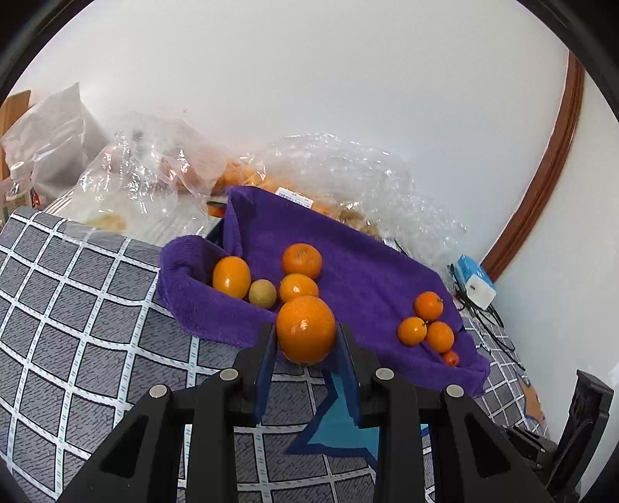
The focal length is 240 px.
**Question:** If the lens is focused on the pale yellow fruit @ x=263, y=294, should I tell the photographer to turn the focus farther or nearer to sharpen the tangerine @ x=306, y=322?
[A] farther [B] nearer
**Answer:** [B]

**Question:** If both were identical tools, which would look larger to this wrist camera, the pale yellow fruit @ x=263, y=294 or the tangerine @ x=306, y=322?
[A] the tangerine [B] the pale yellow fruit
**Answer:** [A]

